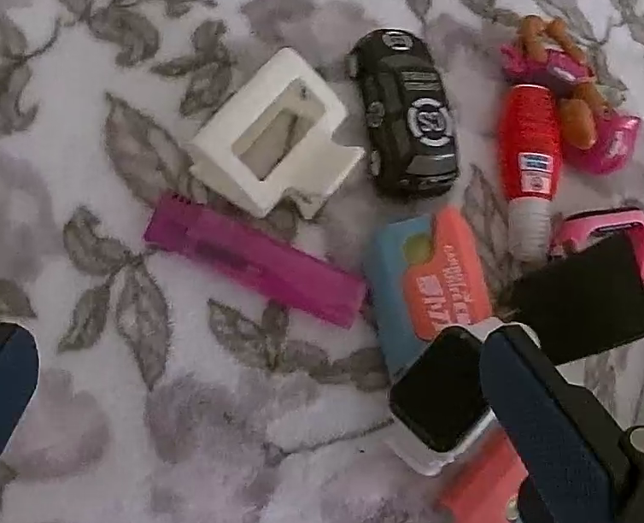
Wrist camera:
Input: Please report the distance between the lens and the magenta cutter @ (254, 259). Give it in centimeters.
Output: 17.8 cm
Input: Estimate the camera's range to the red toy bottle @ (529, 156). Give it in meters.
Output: 0.203 m
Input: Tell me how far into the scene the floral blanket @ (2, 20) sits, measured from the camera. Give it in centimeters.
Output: 17.4 cm
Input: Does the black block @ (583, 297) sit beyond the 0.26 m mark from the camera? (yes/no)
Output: no
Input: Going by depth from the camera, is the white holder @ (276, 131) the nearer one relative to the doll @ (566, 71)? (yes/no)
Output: yes
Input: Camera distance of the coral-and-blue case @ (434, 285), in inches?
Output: 7.1 in
